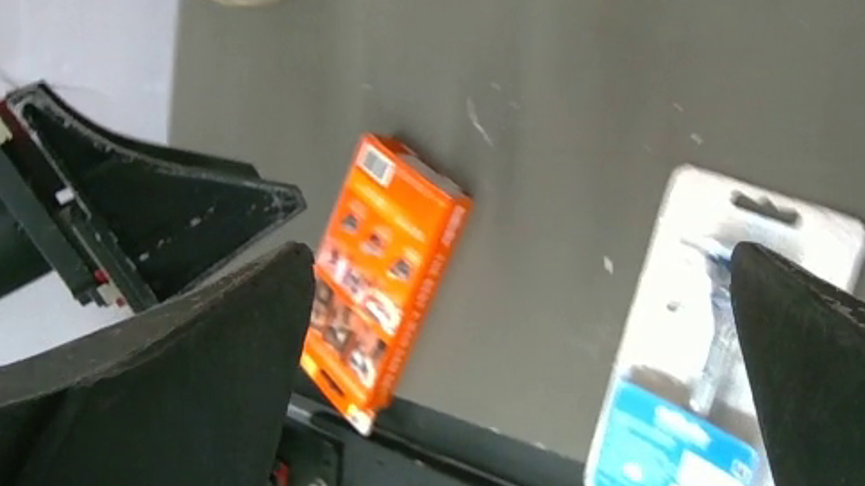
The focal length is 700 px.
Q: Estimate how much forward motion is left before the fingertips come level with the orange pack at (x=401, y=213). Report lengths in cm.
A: About 19.9 cm.
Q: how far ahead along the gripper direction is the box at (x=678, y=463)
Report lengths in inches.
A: Approximately 1.2 in.
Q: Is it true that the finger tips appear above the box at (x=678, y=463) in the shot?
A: Yes.
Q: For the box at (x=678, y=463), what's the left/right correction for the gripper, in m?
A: 0.076 m right to line up with the box at (x=678, y=463).
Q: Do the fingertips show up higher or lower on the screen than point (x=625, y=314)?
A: In the picture, the fingertips appear higher than point (x=625, y=314).
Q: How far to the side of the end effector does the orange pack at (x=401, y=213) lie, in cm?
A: Estimate: 8.8 cm left.
